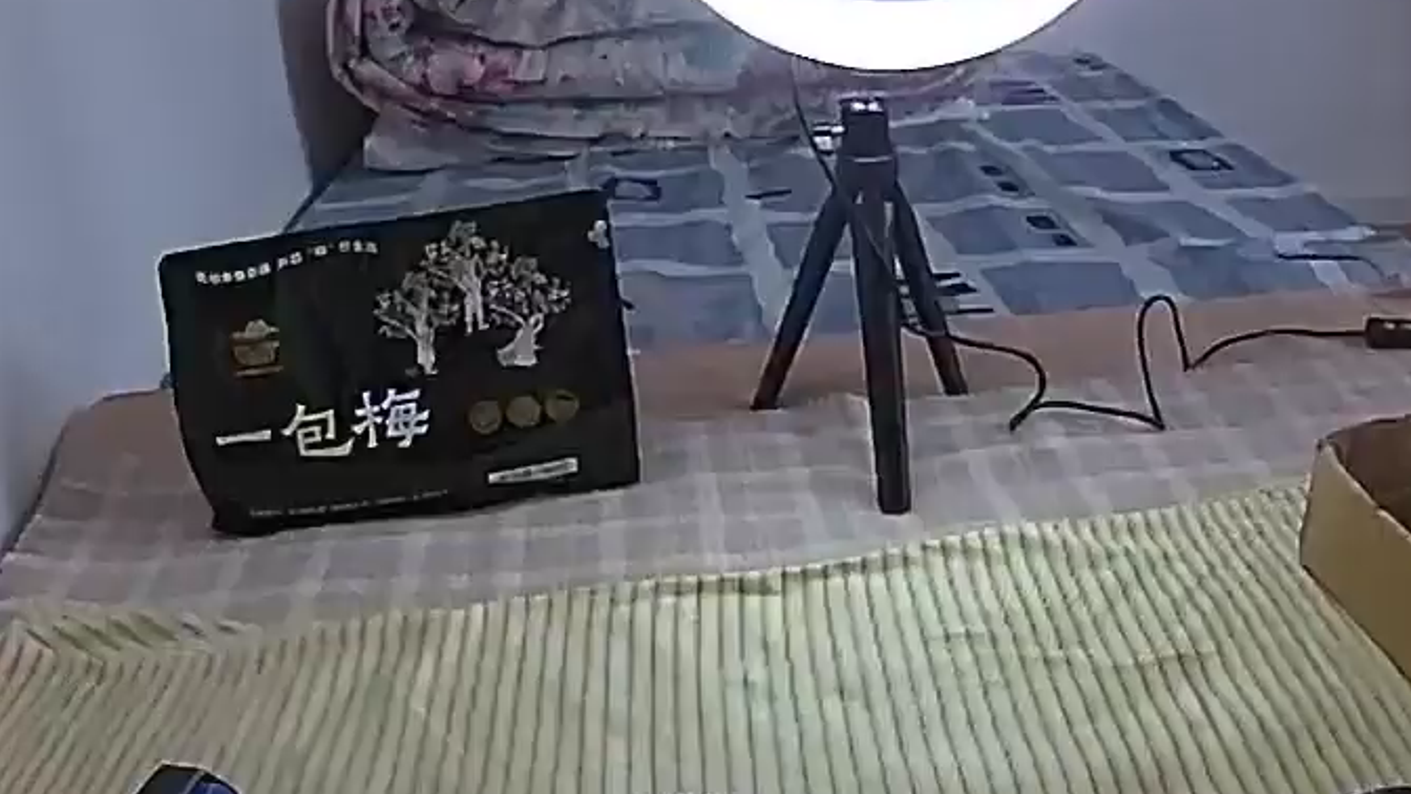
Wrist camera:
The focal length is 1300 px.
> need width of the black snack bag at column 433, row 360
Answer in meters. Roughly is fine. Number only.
0.15
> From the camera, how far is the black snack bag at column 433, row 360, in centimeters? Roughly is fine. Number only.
63
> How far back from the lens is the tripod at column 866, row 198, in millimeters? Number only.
643
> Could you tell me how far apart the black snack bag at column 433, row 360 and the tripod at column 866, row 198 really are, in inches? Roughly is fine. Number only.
9
